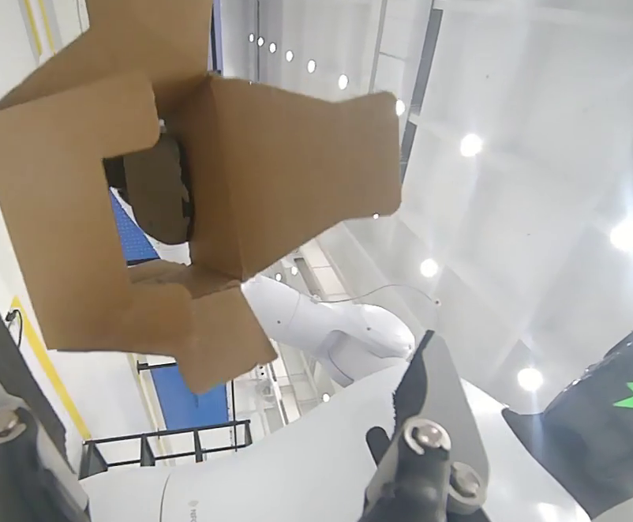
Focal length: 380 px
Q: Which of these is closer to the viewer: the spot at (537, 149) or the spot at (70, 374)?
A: The spot at (70, 374)
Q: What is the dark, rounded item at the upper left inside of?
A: An open cardboard box
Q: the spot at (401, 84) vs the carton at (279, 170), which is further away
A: The spot at (401, 84)
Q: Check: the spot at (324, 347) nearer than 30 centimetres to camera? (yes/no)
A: No
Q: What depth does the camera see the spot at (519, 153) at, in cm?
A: 419 centimetres
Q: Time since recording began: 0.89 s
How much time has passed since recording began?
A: 0.89 s
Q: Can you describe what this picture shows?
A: A tilted view from a gripper camera shows an open cardboard box with a dark item inside, a white robot arm, and a bright ceiling dotted with round lights.
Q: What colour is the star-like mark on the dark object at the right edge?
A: Bright green
